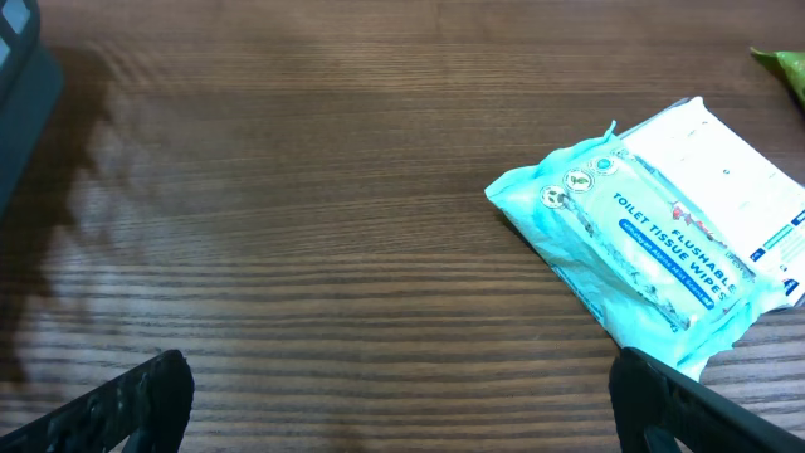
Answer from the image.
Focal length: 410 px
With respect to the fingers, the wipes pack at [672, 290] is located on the right.
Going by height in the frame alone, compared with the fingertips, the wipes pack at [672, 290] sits higher.
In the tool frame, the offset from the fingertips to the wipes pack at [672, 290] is 117 mm right, 29 mm down and 75 mm forward.
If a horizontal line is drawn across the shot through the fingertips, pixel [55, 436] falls below it.
